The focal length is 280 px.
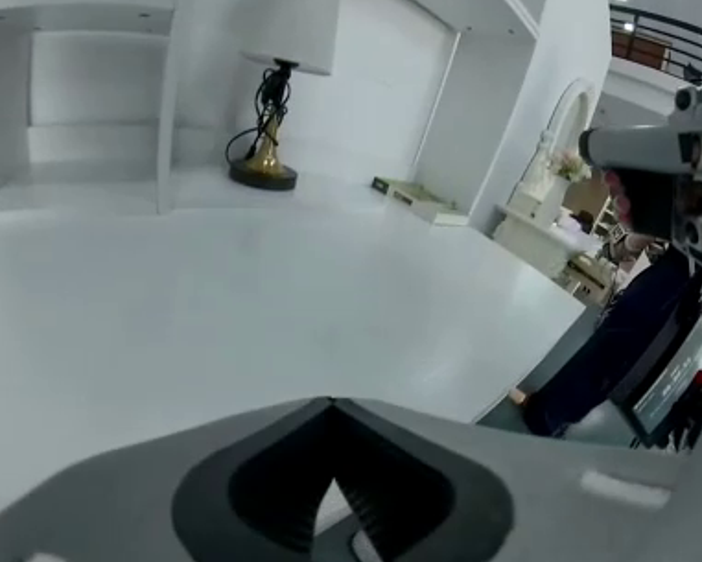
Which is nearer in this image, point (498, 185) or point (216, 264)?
point (216, 264)

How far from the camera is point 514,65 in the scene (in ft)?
1.710

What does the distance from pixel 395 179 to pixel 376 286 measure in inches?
21.88

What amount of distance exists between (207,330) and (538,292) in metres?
0.570

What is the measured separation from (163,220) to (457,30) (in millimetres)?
874

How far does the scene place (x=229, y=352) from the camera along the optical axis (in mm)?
192

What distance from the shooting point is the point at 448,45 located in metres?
0.623

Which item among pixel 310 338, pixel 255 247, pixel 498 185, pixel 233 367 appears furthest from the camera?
pixel 498 185

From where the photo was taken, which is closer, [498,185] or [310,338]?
[310,338]

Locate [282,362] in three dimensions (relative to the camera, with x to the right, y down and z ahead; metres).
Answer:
(-0.051, 0.062, 0.203)

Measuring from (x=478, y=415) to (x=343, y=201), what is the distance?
43.6 centimetres

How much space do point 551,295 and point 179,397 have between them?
2.085 feet

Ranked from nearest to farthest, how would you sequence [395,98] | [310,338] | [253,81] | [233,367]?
[233,367], [310,338], [253,81], [395,98]

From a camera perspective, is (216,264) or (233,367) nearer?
(233,367)

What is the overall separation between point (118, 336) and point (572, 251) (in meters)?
1.544

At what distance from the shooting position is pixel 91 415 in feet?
0.378

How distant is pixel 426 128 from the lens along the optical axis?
2.502 ft

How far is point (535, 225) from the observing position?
1.190m

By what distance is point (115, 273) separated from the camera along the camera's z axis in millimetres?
206

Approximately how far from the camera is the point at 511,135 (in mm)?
1015

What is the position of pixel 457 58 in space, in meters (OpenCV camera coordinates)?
(0.313, -0.617, 0.625)

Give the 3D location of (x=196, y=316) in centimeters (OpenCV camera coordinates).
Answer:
(-12.6, 3.0, 20.7)

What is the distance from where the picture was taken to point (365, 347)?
24.4 cm
